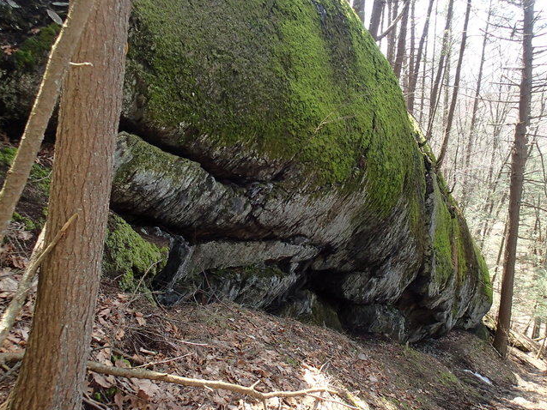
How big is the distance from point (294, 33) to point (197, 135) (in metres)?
2.60

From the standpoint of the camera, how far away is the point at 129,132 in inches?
170

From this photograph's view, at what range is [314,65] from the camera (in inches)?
246

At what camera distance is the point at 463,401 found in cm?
783

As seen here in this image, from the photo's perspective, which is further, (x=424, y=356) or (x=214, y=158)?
(x=424, y=356)

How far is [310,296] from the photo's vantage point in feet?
27.4

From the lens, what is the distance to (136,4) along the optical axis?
13.6 ft

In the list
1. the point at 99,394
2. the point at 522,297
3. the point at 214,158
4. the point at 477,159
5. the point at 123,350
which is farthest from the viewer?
the point at 477,159

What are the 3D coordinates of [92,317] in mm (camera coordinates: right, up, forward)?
(-1081, -673, 2327)

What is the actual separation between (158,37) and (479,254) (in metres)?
13.1

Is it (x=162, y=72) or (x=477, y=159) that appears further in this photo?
(x=477, y=159)

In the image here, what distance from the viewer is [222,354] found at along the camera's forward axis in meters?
4.34

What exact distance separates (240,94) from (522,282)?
16.6 meters

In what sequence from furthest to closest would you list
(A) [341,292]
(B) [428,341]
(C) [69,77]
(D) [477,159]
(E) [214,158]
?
(D) [477,159] > (B) [428,341] > (A) [341,292] > (E) [214,158] > (C) [69,77]

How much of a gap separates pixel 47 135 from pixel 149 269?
6.24 feet

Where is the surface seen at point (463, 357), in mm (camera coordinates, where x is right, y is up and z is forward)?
(5339, -4276, 10606)

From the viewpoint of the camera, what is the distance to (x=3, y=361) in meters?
2.38

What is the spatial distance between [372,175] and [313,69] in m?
2.30

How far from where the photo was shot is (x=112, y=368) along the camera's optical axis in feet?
8.77

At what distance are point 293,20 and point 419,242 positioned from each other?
6010 millimetres

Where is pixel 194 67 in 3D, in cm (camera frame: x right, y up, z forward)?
(-97, 170, 466)

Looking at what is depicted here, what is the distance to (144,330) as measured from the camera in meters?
3.84

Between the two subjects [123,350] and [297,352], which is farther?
[297,352]
